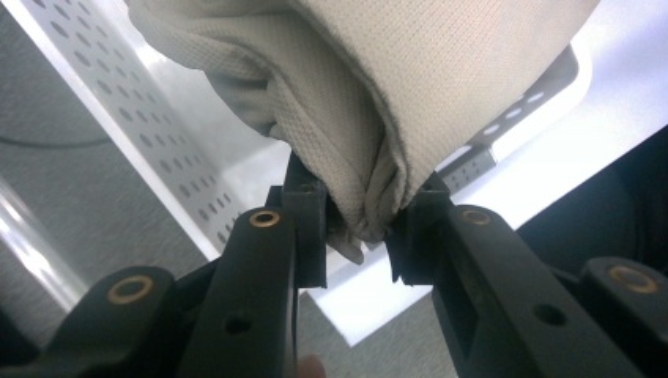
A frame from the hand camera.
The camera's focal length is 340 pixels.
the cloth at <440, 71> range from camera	7.7 centimetres
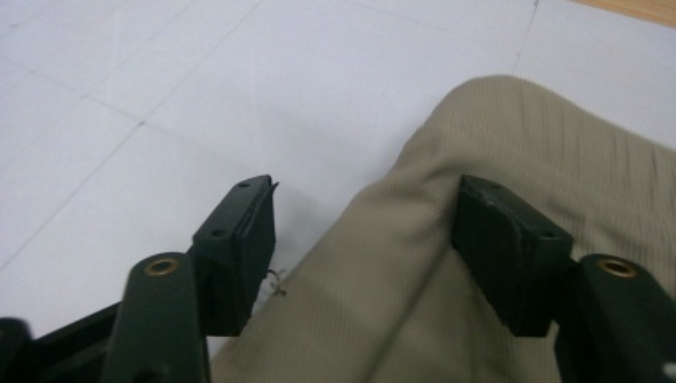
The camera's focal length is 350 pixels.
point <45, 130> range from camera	12.5 centimetres
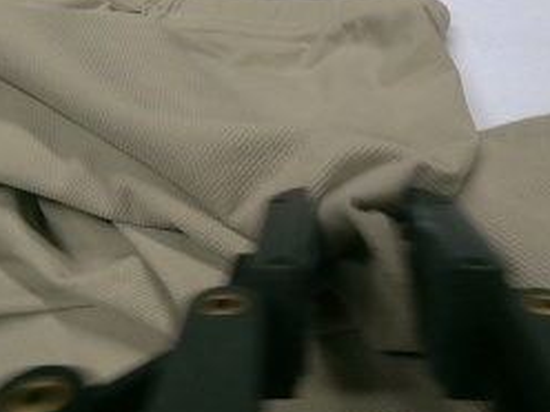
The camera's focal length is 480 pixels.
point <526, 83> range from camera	17.8 centimetres
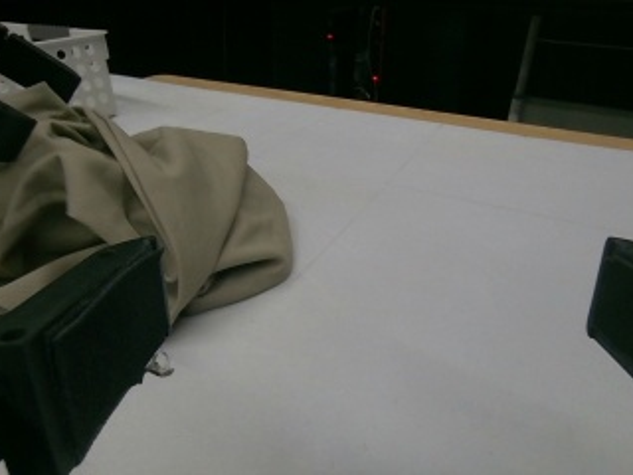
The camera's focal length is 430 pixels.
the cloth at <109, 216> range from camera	19.4 centimetres
